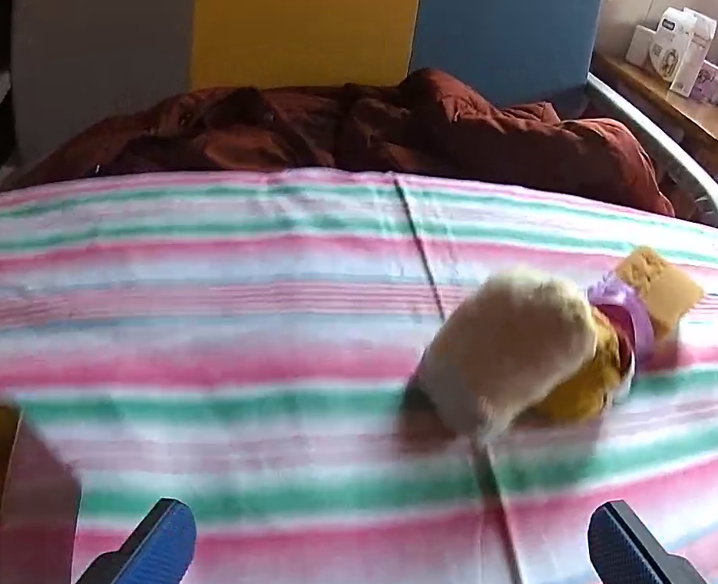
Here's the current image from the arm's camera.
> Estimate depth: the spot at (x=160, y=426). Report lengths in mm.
Roughly 190 millimeters
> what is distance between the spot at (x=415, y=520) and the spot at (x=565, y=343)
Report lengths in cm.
Roughly 9.2 centimeters
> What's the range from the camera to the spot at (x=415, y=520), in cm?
Roughly 17.1 centimeters
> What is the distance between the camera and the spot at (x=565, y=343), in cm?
Roughly 16.5 centimeters
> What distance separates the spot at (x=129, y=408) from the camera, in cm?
Roughly 19.4 centimeters
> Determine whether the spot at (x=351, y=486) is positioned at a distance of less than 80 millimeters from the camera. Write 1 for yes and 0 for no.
0
